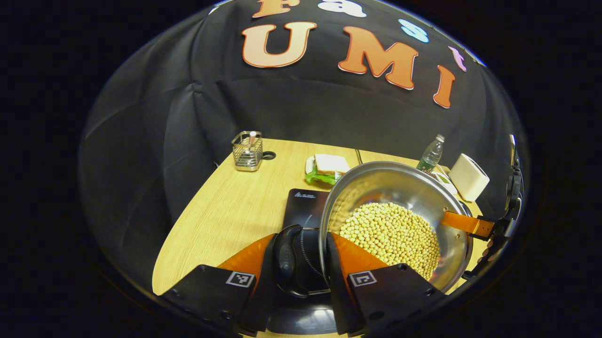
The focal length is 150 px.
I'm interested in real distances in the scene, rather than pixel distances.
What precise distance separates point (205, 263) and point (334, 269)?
26.8cm

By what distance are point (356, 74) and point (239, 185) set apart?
614mm

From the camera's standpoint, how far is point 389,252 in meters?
0.146

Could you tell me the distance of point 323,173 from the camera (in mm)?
398

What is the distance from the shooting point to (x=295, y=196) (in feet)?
1.008

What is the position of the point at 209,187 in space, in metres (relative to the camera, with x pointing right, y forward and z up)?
(-0.252, 0.361, -0.048)

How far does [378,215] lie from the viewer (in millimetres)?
202

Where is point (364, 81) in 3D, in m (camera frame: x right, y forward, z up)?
(0.255, 0.456, 0.410)

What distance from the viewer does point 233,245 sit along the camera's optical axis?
0.782 ft

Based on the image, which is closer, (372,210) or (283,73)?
(372,210)

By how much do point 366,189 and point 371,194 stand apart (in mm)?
21

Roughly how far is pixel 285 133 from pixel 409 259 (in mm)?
666

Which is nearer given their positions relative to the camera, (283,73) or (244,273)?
(244,273)

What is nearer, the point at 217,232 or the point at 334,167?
the point at 217,232

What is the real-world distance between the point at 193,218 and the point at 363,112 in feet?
2.344

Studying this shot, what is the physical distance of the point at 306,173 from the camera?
428 mm

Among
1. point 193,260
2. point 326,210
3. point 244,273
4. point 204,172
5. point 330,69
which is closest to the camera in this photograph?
point 244,273

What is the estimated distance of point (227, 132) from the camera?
68.9cm

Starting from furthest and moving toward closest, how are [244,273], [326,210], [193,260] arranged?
[193,260]
[326,210]
[244,273]

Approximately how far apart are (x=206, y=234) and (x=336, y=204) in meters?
0.276

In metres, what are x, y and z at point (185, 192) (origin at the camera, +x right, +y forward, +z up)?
(-0.575, 0.580, -0.112)

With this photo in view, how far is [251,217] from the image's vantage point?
0.991 feet

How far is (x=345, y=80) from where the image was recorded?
468 mm
